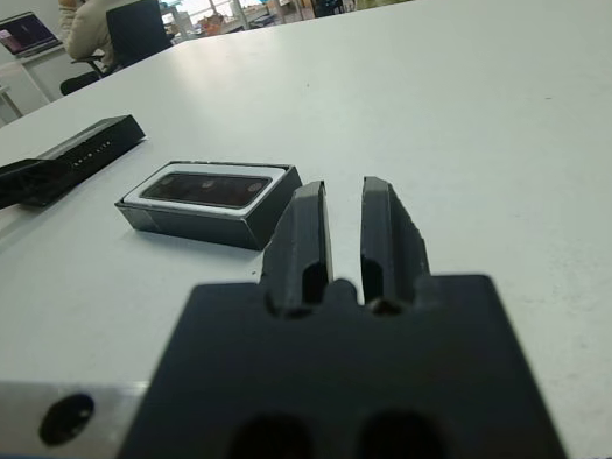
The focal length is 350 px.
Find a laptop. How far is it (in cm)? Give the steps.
Location: (18, 33)
Edge pixels: (16, 15), (29, 55)
Span in pixels = √((29 − 16)² + (55 − 15)²) = 42 px
Physical span ≈ 25.8 cm
Depth = focal length × physical span / span in pixels = 350 × 25.8 / 42 = 215.0 cm
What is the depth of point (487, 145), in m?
0.20
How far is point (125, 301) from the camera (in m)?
0.17
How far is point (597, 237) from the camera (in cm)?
13.5
